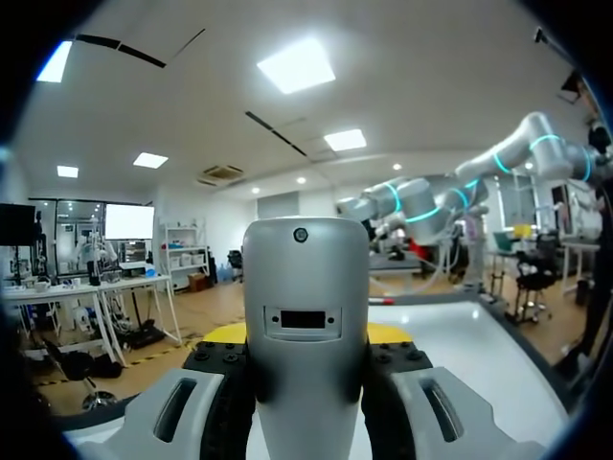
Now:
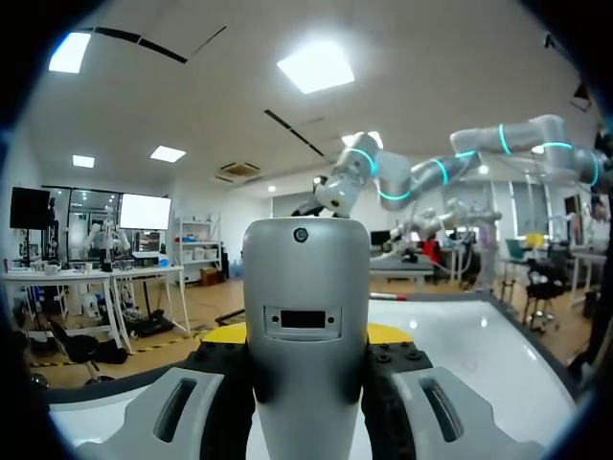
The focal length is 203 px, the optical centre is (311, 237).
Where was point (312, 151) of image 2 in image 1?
[295, 152]
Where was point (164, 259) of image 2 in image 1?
[150, 269]
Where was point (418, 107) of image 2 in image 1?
[400, 104]
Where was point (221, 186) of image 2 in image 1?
[205, 190]
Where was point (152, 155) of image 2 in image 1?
[135, 162]
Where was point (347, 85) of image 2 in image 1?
[327, 84]
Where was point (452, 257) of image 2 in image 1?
[440, 252]
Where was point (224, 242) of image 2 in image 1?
[210, 247]
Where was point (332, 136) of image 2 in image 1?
[314, 136]
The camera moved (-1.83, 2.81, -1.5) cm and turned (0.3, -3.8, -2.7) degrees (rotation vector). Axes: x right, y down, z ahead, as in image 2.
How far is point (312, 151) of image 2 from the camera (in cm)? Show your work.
In image 1: (295, 152)
Lens distortion: small
Corrected for the turn = (295, 152) rotated by (-0.3, 3.8, 2.7) degrees = (312, 153)
Disparity in y = 153 - 151 = 2 px, too small to triangulate
Depth ≈ 356.0 cm
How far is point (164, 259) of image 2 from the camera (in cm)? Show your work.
In image 1: (150, 269)
Lens distortion: too large to triangulate
Depth ≈ 159.7 cm
